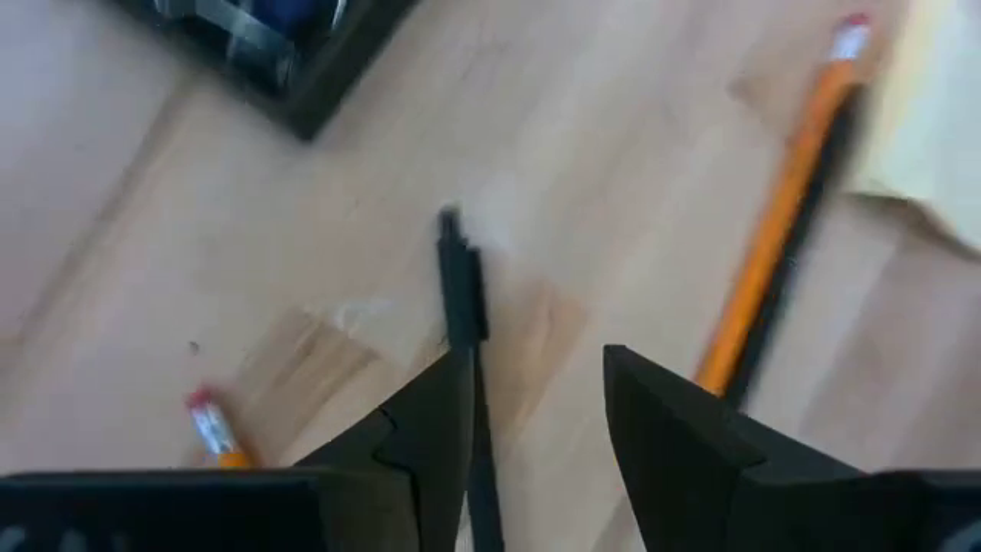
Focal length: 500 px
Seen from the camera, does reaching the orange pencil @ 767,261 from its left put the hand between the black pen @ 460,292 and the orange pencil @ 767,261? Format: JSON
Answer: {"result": "yes"}
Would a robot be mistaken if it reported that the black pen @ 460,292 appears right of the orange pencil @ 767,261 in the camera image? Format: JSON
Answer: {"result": "yes"}
